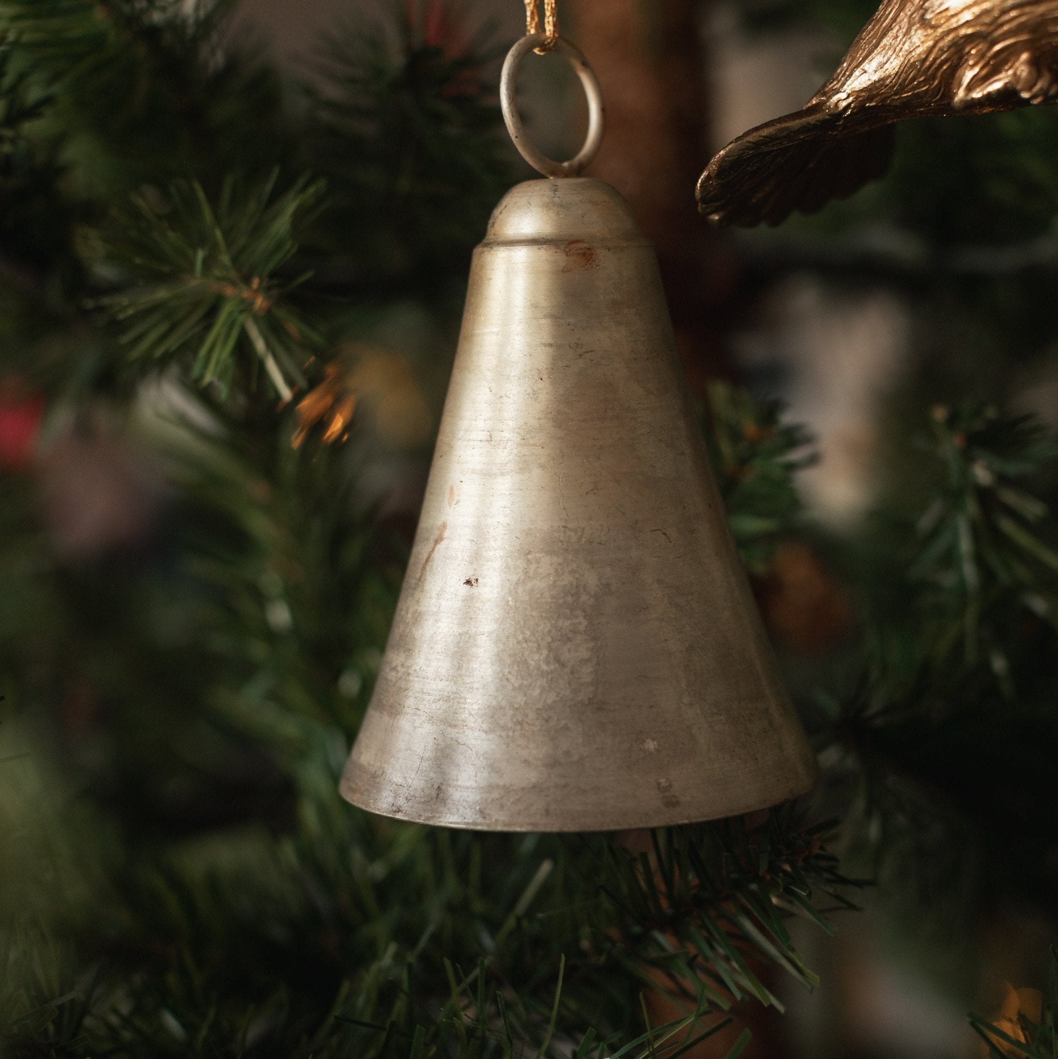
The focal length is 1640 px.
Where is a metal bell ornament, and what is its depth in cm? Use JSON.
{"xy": [570, 555], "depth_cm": 24.3}
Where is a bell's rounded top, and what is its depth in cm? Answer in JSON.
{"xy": [562, 213], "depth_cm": 24.9}
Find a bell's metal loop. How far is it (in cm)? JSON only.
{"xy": [516, 119], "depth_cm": 25.8}
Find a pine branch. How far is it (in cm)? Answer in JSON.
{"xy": [212, 280], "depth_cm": 26.8}
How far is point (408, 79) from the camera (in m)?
0.298
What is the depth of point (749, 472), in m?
0.310
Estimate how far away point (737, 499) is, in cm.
31.1
